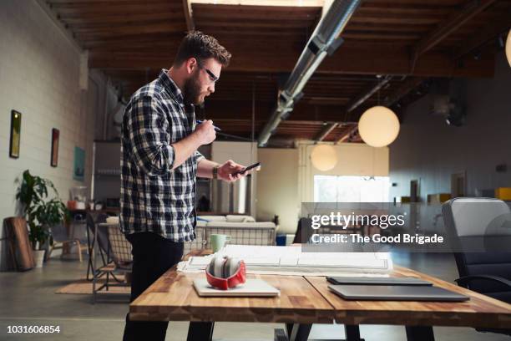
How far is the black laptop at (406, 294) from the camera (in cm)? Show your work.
Endpoints: (333, 293), (464, 294)
Actual span: about 26.7 cm
Apparent span = sqrt((464 - 333)^2 + (294 - 293)^2) = 131 px
Focal length: about 570 px
Depth = focal length * actual span / apparent span = 570 * 26.7 / 131 = 116.2 cm
